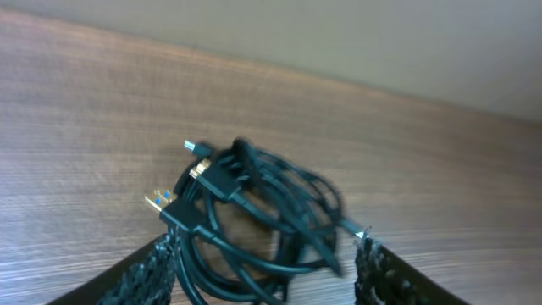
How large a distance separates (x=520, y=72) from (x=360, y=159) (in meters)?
0.34

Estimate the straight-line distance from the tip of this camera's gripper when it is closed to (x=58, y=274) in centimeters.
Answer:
15.3

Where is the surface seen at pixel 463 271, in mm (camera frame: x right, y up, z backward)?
(211, -130, -298)

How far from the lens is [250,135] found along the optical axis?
0.28 metres

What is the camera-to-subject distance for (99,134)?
21.8 cm

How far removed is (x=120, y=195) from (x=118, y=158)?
0.102ft

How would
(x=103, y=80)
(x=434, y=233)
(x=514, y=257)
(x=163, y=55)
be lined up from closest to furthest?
(x=103, y=80)
(x=163, y=55)
(x=434, y=233)
(x=514, y=257)

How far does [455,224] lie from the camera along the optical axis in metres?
0.33

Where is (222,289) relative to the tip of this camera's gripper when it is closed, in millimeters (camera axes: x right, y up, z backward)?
(-26, -40, -53)

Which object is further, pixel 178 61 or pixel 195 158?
pixel 178 61

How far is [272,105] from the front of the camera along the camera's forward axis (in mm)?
307

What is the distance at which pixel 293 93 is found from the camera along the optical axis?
13.04 inches

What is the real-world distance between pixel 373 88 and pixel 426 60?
7.8 centimetres

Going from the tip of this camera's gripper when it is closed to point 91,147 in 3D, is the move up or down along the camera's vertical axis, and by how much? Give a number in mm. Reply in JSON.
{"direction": "up", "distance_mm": 38}

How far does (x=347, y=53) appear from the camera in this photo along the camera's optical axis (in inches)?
13.77

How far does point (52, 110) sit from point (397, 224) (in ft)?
1.10

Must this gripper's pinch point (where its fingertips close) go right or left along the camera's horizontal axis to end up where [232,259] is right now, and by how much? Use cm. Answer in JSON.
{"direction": "left", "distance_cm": 2.0}

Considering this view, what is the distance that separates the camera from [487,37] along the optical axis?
35.5 centimetres

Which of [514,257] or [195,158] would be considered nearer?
[195,158]

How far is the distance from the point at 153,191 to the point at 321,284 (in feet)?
0.51

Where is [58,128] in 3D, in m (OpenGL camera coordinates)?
(-0.162, 0.019, -0.207)

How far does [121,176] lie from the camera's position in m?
0.21

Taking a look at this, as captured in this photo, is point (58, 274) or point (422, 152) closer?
point (58, 274)

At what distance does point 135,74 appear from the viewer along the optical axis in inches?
10.19

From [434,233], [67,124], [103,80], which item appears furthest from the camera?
[434,233]

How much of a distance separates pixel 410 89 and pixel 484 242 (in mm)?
238

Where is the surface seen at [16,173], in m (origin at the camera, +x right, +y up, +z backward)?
(-0.172, -0.013, -0.183)
